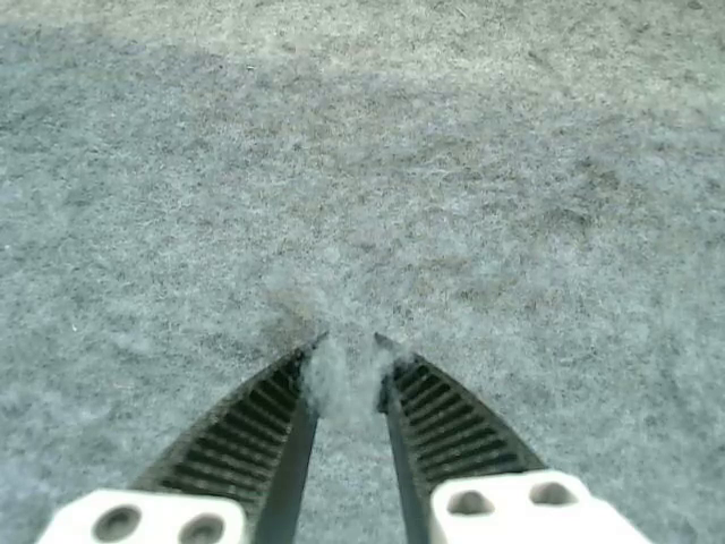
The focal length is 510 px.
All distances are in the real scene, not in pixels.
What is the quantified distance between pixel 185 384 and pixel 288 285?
0.04m

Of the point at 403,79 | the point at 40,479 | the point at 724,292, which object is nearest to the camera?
the point at 40,479

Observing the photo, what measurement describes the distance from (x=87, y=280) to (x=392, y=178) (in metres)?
0.11

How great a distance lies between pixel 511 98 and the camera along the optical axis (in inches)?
8.25

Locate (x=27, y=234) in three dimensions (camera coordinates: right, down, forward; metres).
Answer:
(-0.115, -0.013, 0.176)

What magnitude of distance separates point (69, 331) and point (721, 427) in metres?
0.21

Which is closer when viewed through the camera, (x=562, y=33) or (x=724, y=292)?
(x=724, y=292)

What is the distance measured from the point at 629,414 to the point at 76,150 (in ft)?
0.70

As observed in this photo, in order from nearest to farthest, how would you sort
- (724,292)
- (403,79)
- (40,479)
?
(40,479) < (724,292) < (403,79)

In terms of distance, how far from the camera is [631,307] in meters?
0.18

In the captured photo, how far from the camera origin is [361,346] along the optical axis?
167 millimetres

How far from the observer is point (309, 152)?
7.64 inches

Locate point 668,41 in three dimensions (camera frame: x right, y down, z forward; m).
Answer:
(0.136, -0.102, 0.227)

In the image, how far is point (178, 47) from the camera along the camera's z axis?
210 mm

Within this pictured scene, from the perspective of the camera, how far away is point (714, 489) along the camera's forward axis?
0.16m

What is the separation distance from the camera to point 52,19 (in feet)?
0.69

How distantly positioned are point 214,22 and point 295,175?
0.08 m

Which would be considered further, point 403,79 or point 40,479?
point 403,79

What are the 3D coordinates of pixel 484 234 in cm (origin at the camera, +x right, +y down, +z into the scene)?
(4.4, -1.3, 18.5)

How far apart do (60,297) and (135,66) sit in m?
0.10

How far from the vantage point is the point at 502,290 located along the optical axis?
0.18 m

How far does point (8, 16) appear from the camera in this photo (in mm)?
212
